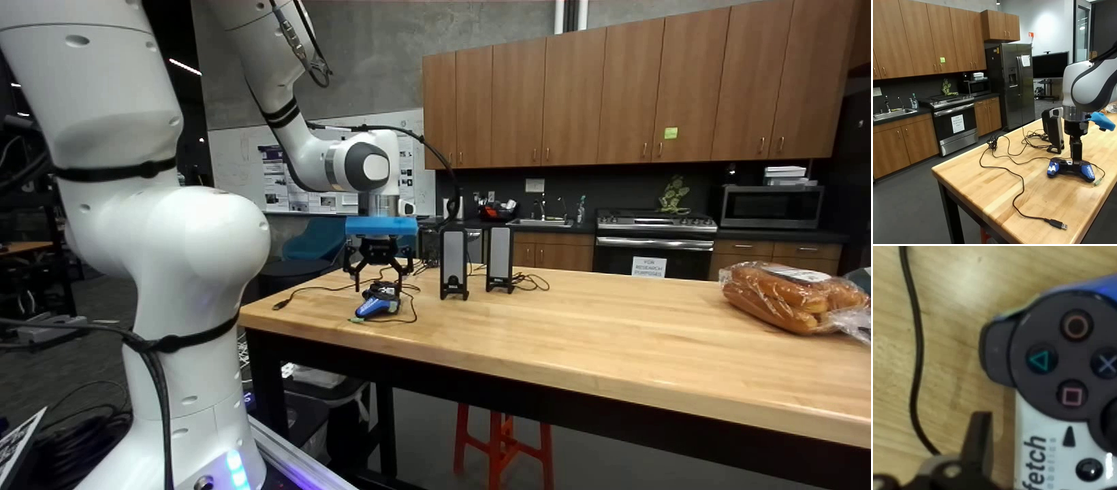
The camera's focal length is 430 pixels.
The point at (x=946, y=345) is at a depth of 7.6 inches.
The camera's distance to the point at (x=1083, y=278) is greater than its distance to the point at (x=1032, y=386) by 1.2 inches.
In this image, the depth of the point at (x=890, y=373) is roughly 7.8 inches.
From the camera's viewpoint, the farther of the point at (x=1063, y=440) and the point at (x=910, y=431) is the point at (x=910, y=431).
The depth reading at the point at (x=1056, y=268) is 7.2 inches.
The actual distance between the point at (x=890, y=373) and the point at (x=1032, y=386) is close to 3.0 inches.
